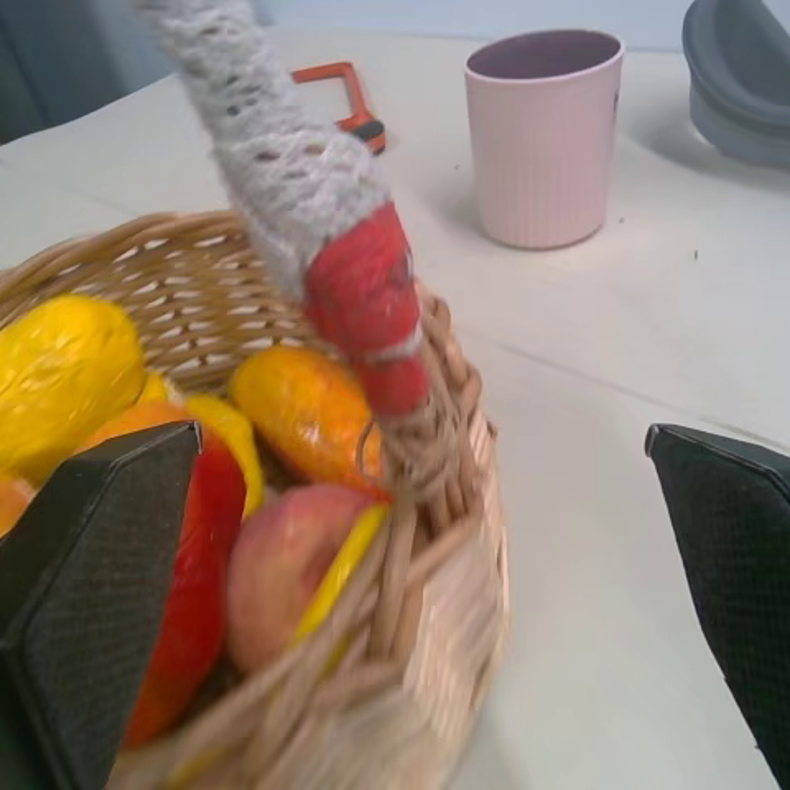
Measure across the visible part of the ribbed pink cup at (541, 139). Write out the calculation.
Actual size: about 7.1 cm
Opposite edges: (471, 139), (613, 139)
Size in pixels = 613 - 471 = 142 px
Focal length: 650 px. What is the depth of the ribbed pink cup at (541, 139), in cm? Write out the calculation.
Depth = focal length * actual size / size in pixels = 650 * 7.1 / 142 = 32.5 cm
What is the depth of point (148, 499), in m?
0.083
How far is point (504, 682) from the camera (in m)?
0.190
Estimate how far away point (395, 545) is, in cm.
11.1
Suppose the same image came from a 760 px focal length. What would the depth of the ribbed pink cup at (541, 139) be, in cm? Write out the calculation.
Depth = focal length * actual size / size in pixels = 760 * 7.1 / 142 = 38.0 cm
